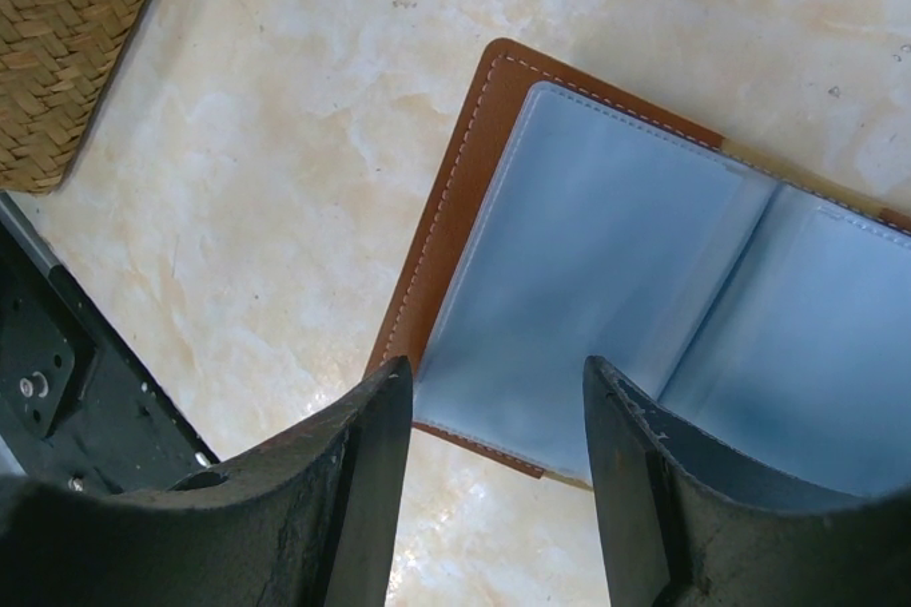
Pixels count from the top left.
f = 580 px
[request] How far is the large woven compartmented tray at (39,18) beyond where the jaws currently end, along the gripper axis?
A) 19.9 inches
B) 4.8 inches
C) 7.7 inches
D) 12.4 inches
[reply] B) 4.8 inches
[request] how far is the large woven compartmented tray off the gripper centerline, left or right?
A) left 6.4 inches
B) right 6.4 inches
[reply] A) left 6.4 inches
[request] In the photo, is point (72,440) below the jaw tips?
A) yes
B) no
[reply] A) yes
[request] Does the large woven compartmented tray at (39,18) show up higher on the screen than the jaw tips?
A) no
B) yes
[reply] B) yes
